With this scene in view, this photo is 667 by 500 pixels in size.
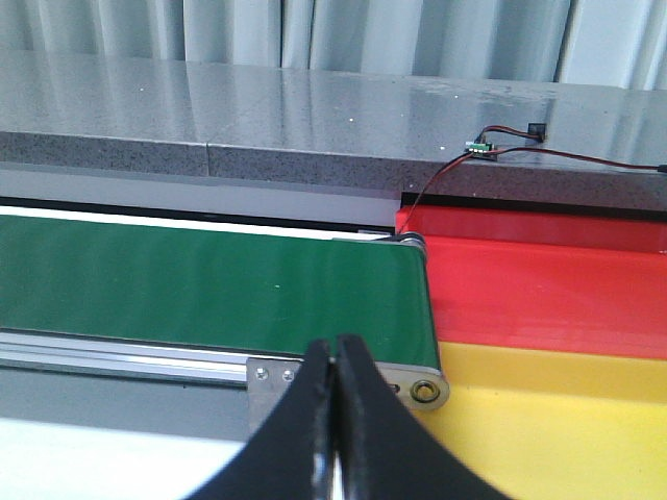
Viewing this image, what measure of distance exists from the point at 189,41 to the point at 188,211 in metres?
0.672

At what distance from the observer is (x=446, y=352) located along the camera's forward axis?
1.211ft

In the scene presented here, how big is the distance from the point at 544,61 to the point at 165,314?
102.4cm

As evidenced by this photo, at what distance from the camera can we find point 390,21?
1.106m

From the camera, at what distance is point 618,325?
445 mm

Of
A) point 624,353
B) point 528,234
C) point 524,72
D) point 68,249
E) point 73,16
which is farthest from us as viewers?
point 73,16

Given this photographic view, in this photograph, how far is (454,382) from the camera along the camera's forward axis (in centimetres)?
37.1

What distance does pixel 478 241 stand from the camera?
58.1cm

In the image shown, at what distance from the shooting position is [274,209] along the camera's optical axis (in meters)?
0.608

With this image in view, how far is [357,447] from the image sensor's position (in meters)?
0.073

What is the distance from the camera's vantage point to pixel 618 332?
1.427 feet

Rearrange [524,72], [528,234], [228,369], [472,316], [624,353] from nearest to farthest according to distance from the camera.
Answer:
[228,369], [624,353], [472,316], [528,234], [524,72]

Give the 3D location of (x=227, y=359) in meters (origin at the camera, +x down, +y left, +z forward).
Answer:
(0.070, 0.058, 0.294)

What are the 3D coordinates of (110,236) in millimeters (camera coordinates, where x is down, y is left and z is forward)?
(-1, 176, 415)

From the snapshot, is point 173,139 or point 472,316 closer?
point 472,316

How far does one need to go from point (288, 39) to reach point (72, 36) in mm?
517

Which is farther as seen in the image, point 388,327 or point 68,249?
point 68,249

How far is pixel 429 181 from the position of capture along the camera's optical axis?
0.553 m

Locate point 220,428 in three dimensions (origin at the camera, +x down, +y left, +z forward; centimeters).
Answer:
(11.9, 6.8, 32.1)

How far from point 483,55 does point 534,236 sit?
2.197 feet

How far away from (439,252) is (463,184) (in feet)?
0.253

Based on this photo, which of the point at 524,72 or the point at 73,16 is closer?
the point at 524,72

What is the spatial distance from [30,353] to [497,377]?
0.996ft
